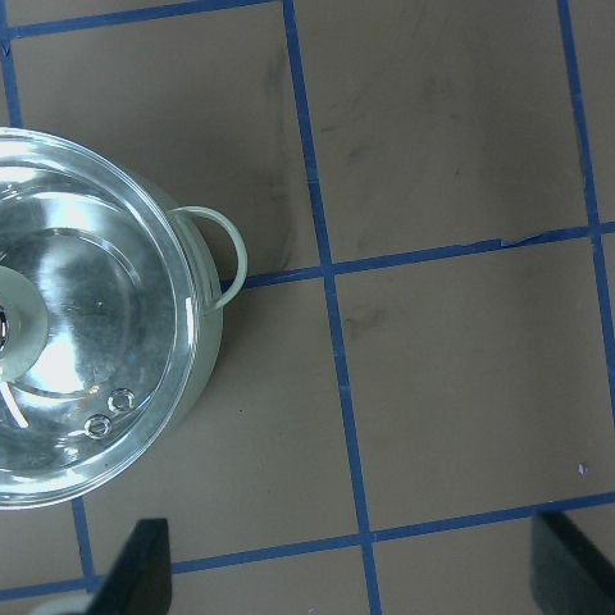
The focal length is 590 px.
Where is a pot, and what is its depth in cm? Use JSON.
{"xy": [58, 300], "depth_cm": 42.9}
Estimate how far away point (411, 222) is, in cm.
51.0
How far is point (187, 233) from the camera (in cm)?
39.3
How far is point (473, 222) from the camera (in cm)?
51.2
